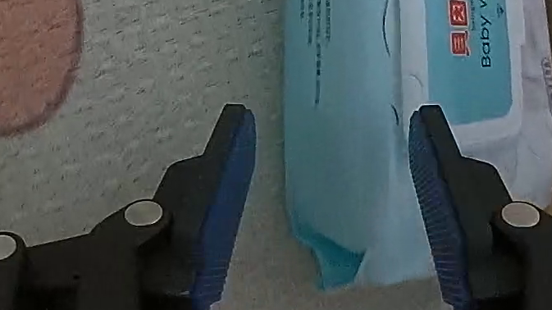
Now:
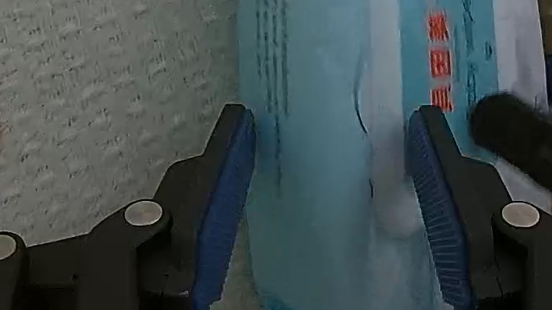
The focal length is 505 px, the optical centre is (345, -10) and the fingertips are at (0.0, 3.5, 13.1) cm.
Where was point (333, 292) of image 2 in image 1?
[357, 213]
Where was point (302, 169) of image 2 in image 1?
[336, 97]
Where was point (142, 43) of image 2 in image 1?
out of view
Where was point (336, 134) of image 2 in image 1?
[368, 69]
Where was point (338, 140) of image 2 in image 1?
[369, 75]
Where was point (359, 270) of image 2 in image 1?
[383, 193]
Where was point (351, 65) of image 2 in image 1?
[382, 8]
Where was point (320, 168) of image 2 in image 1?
[352, 97]
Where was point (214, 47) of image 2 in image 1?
out of view
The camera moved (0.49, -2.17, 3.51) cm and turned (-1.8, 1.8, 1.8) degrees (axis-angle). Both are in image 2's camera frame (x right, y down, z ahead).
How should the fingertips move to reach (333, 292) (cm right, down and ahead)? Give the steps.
Match in image 1: (357, 213)
Lens distortion: too large to triangulate
Estimated depth: about 11.4 cm
Right of the camera: about -0.3 cm
Down from the camera: about 7.8 cm
Offset = (right, down, depth) - fingertips = (-0.3, 7.8, 11.4) - (0.0, 3.5, 13.1) = (-0.3, 4.3, -1.7) cm
Between the fingers? no
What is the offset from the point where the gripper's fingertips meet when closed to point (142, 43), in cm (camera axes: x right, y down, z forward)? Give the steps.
Match in image 1: out of view, so can't triangulate
Estimated depth: about 14.4 cm
Right of the camera: about -6.2 cm
Down from the camera: about 1.6 cm
Offset = (right, down, depth) - fingertips = (-6.2, 1.6, 14.4) - (0.0, 3.5, 13.1) = (-6.2, -1.9, 1.3) cm
Between the fingers? no
